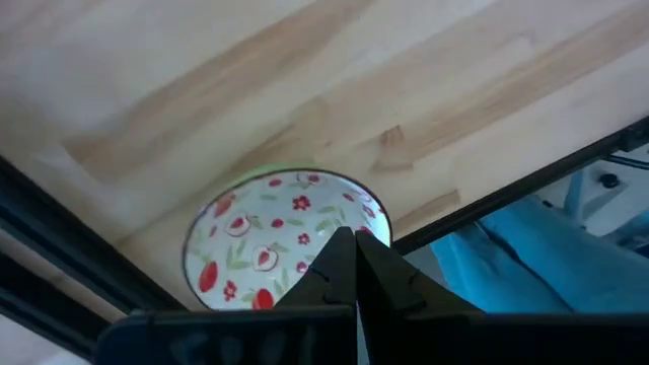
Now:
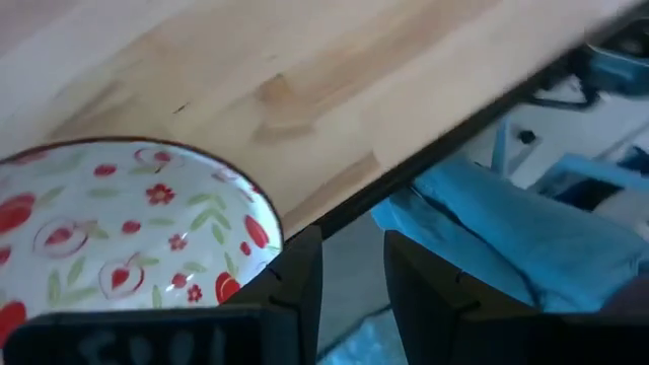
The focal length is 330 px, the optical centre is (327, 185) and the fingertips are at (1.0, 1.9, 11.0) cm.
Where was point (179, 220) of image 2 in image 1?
[308, 223]
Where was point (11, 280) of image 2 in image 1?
[213, 247]
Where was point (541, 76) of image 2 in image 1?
[617, 138]
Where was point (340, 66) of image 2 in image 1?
[442, 122]
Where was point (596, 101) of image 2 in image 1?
out of view
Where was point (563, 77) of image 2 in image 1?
[639, 140]
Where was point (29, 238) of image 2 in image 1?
[225, 222]
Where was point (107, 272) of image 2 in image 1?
[257, 252]
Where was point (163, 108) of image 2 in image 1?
[315, 144]
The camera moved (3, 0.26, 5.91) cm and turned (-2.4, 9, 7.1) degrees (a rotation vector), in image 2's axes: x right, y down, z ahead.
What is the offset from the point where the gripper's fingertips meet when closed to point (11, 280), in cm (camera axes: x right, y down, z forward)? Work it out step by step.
In image 1: (213, 247)
Lens distortion: small
Corrected for the turn = (213, 247) rotated by (2.4, -9, -7.1) degrees = (161, 254)
Shift in x = 161 - 11 = 150 px
Pixels from centre = 161 - 327 = -166 px
Depth = (focal length * move right - pixels from centre * move ahead) / shift = (330 * 3 - (-166) * 5.91) / 150 = (990 - (-981.06)) / 150 = 1971.06 / 150 = 13.1 cm
Right of the camera ~ -12.7 cm
Down from the camera ~ 3.8 cm
From the fingertips = (right, down, depth) - fingertips = (-12.7, 3.8, 13.1) - (1.0, 1.9, 11.0) = (-13.7, 1.9, 2.1) cm
If I closed now, would that point be between the fingertips? no
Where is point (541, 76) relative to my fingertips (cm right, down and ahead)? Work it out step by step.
In image 1: (617, 138)
Lens distortion: small
Corrected for the turn = (617, 138) rotated by (2.4, -9, -7.1) degrees = (530, 101)
Shift in y = 101 - 76 = 25 px
Pixels from centre = 101 - 185 = -84 px
Depth = (focal length * move down - pixels from centre * move ahead) / shift = (330 * 0.26 - (-84) * 5.91) / 25 = (85.8 - (-496.44)) / 25 = 582.24 / 25 = 23.3 cm
Right of the camera ~ 15.3 cm
Down from the camera ~ -7.8 cm
From the fingertips = (right, down, depth) - fingertips = (15.3, -7.8, 23.3) - (1.0, 1.9, 11.0) = (14.3, -9.7, 12.3) cm
If I closed now, would that point be between the fingertips? no
